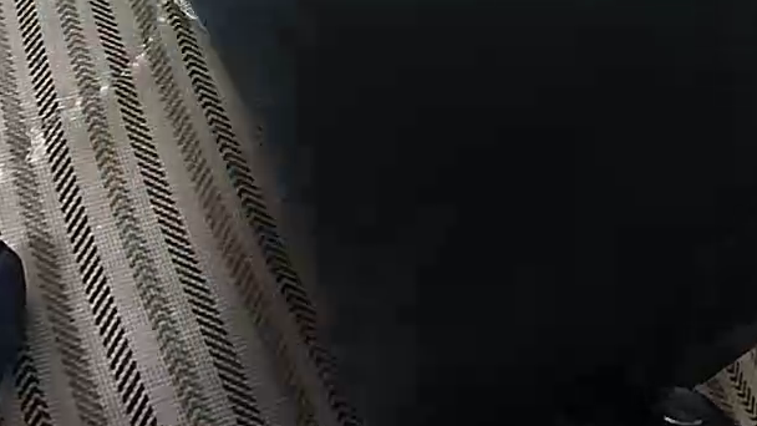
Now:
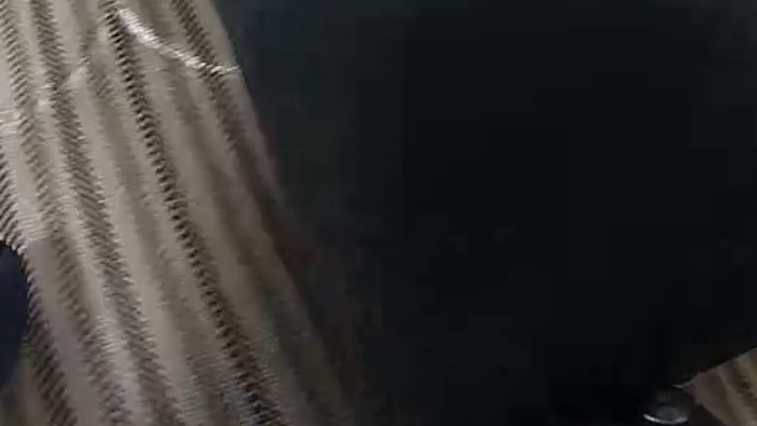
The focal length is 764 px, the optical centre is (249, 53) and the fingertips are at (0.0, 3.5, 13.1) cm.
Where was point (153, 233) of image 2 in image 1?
[220, 222]
